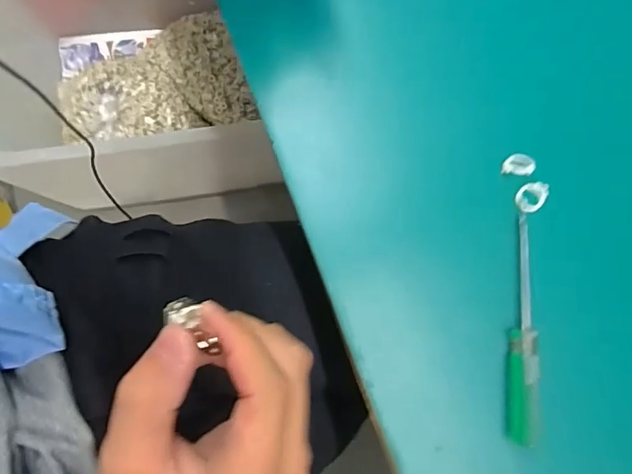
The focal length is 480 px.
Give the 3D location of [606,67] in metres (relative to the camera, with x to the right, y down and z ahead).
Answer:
(0.205, -0.119, 0.336)

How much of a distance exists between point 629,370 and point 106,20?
111.6 cm

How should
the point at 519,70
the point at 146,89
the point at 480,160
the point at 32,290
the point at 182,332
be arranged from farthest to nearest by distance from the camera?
1. the point at 146,89
2. the point at 480,160
3. the point at 519,70
4. the point at 32,290
5. the point at 182,332

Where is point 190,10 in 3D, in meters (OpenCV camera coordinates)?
(-0.267, -0.482, 1.017)

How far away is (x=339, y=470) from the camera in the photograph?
1.014 m

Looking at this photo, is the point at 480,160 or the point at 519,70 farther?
the point at 480,160

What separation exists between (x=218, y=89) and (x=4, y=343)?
734mm

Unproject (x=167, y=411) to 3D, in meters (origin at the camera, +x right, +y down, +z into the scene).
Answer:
(-0.055, 0.065, 0.178)

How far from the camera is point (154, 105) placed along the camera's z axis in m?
0.934

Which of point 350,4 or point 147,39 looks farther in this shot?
point 147,39

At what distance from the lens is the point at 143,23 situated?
1.046 m

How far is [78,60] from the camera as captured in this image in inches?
41.53

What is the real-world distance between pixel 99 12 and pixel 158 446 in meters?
1.074

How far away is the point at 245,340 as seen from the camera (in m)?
0.185

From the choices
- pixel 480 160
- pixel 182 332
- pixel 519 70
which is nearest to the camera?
pixel 182 332

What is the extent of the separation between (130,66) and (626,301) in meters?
0.933

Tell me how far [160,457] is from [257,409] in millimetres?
43

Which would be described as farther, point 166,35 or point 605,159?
point 166,35

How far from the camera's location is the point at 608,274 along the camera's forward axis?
1.225 feet

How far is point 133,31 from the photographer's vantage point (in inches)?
41.51

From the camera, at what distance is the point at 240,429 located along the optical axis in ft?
0.564

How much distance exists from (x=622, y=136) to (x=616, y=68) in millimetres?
49

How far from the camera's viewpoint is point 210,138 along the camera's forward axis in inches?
25.23
